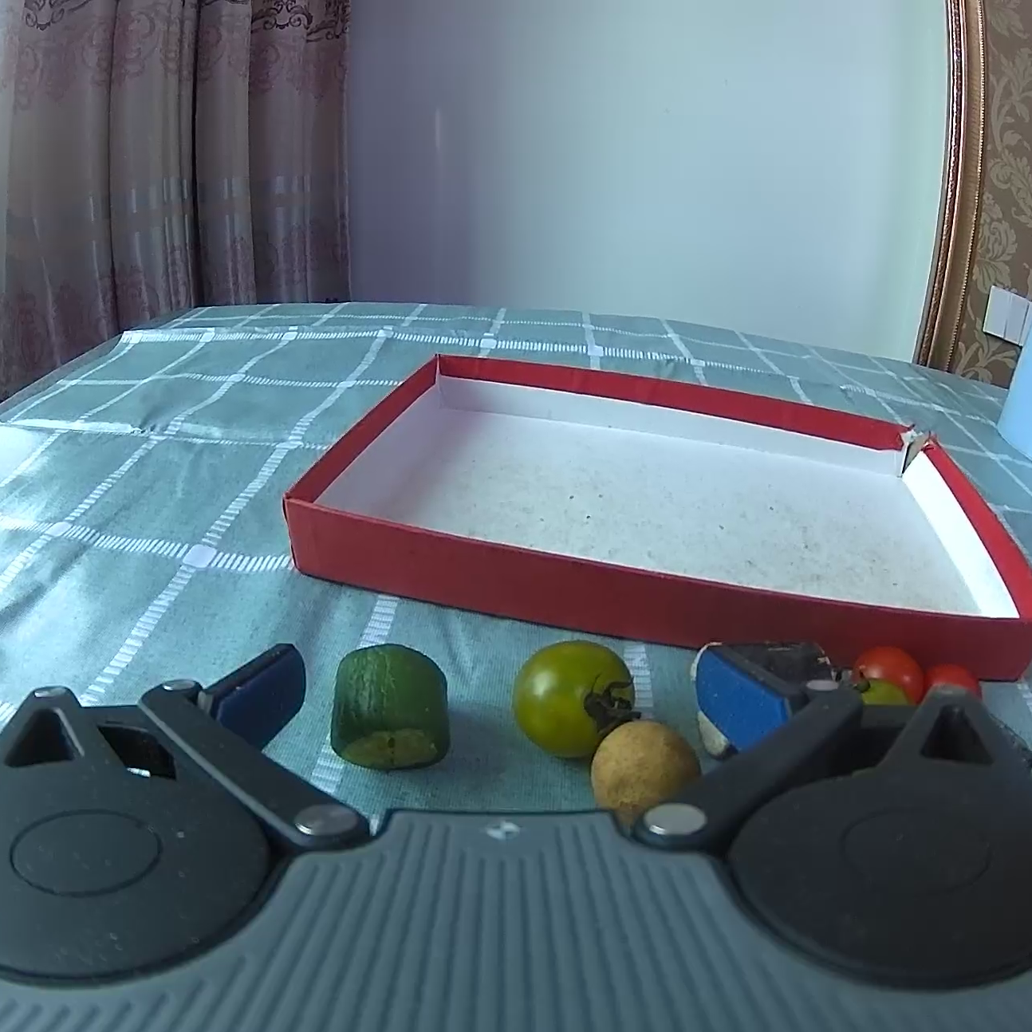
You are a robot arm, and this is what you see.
the green tomato near (573, 692) width (metres): 0.03
closer: the green tomato near (573, 692) or the box: green tomato
